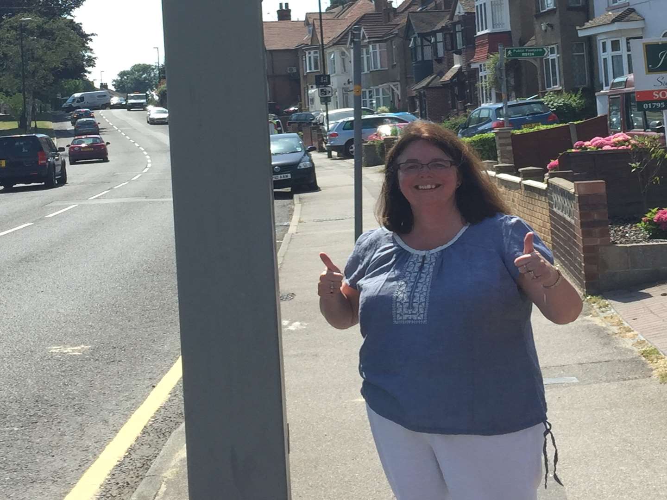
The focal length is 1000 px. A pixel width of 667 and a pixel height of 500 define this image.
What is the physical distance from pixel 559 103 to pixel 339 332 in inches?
1153

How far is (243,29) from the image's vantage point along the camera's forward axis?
2.80 m

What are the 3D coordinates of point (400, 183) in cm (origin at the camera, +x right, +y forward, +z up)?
(20, 303, 20)

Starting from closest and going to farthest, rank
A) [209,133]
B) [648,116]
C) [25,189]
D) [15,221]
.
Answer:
[209,133], [648,116], [15,221], [25,189]

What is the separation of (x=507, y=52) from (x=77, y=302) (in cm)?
1036

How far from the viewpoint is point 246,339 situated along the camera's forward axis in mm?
2888

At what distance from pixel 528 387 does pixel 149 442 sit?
11.5ft

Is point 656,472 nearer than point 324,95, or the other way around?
point 656,472

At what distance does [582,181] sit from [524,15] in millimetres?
39197

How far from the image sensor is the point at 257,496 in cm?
303

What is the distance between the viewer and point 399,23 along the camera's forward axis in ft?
228

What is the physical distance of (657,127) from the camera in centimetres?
1498

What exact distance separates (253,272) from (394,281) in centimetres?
40

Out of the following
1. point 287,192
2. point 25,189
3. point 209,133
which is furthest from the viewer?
point 25,189

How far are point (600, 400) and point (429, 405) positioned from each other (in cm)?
328

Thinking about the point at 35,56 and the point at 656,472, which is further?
the point at 35,56

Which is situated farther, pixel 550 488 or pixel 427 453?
pixel 550 488

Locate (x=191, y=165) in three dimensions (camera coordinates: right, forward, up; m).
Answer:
(-0.40, 2.82, 0.24)

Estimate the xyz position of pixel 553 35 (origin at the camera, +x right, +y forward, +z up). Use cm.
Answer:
(849, 3886, 826)

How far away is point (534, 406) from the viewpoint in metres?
2.80

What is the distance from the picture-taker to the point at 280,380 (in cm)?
296

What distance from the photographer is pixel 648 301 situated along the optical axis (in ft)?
26.3

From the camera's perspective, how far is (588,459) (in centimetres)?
483
